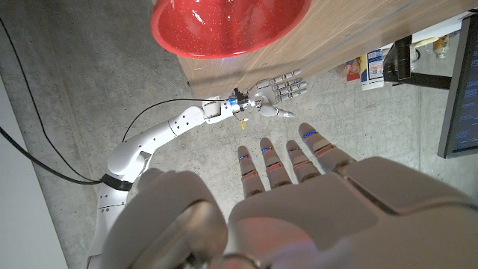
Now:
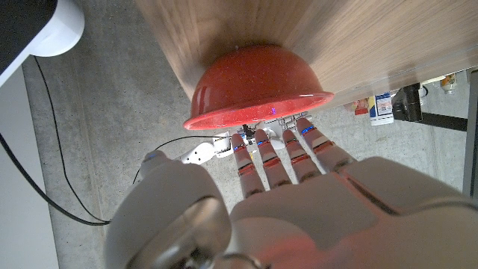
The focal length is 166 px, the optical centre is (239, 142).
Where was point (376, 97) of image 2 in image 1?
[369, 60]
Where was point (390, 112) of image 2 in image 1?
[381, 75]
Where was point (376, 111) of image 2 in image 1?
[367, 75]
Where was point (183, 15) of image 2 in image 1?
out of view
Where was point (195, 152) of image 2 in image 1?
[183, 116]
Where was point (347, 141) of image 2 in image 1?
[337, 108]
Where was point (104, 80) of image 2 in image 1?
[79, 40]
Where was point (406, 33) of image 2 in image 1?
out of view
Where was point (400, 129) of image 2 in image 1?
[390, 96]
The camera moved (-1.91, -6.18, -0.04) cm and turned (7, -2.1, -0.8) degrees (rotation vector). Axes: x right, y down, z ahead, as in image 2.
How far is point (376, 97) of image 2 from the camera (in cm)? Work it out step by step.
Same point in image 1: (369, 60)
Lens distortion: small, but non-square pixels can throw off triangulation
Depth by eye: about 96.2 cm
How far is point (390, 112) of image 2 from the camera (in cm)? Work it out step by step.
Same point in image 1: (381, 75)
Lens distortion: small, but non-square pixels can throw off triangulation
Depth by eye: about 91.8 cm
